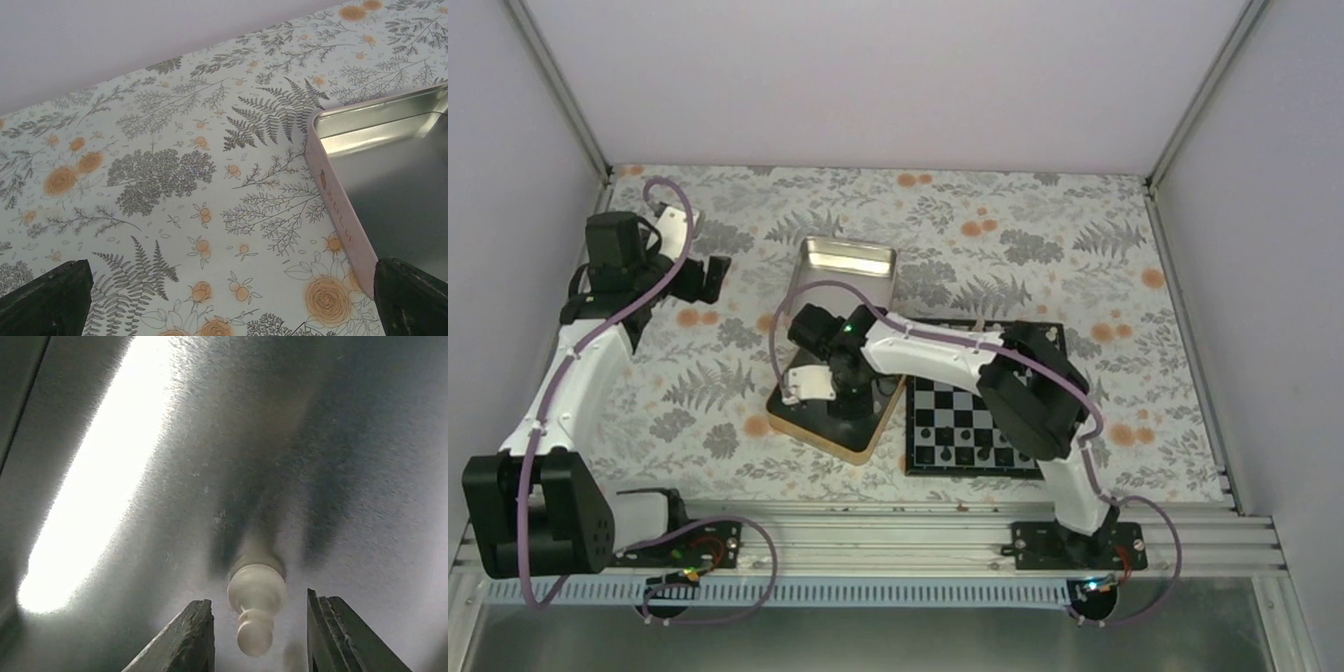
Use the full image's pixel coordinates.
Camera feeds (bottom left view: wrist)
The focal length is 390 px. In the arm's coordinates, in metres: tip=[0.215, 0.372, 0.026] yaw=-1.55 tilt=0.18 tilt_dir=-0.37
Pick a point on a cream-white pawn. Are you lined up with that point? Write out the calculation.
Cream-white pawn: pixel (256, 600)
Spot straight below the gripper: (268, 621)
Error right in the image: about -0.003 m
Error up in the image: about 0.006 m
Image right, in the arm's axes = (cos(yaw), sin(yaw)) = (cos(-1.55), sin(-1.55)) = (0.021, -1.000)
Image up, in the arm's axes = (-sin(yaw), cos(yaw)) = (1.000, 0.021)
Move = error right * image right + error up * image up = -0.003 * (0.021, -1.000) + 0.006 * (1.000, 0.021) = (0.006, 0.003) m
Goal = tip + move = (0.215, 0.372) + (0.006, 0.003) = (0.221, 0.375) m
Length of the move = sqrt(0.006^2 + 0.003^2) = 0.007 m
Lined up (within 0.02 m)? 0.007 < 0.02, so yes
